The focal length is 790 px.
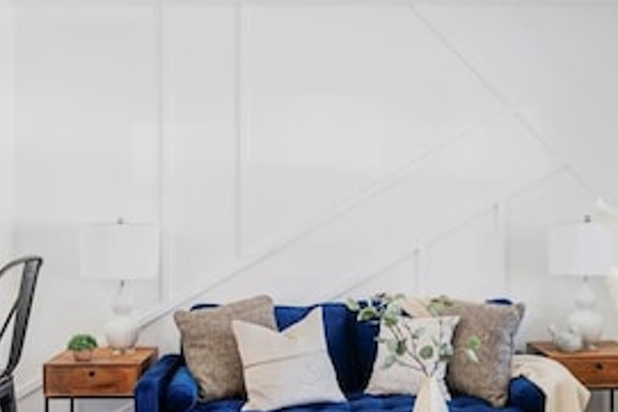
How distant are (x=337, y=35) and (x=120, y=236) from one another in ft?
5.66

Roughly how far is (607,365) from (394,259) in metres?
1.31

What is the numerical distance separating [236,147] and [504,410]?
2110 mm

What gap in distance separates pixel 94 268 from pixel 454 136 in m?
2.17

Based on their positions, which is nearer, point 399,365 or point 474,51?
point 399,365

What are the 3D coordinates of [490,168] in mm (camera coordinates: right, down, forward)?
(1082, -220, 4657)

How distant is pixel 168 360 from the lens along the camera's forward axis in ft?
13.4

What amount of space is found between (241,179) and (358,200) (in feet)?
2.27

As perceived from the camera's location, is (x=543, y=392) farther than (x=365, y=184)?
No

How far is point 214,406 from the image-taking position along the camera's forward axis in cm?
378

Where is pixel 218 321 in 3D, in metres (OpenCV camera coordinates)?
(-0.46, 0.59, 4.02)

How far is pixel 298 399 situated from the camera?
3730 millimetres

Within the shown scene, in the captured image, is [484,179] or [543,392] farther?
[484,179]

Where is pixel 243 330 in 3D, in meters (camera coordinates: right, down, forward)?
(-0.32, 0.62, 3.92)

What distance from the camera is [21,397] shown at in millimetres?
4458

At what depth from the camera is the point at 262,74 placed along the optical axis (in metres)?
4.66

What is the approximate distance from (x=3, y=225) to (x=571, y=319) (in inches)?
124

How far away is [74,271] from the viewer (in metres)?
4.57

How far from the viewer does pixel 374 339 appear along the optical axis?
420cm

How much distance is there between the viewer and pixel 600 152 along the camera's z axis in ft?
15.3

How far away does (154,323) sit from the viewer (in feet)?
14.9
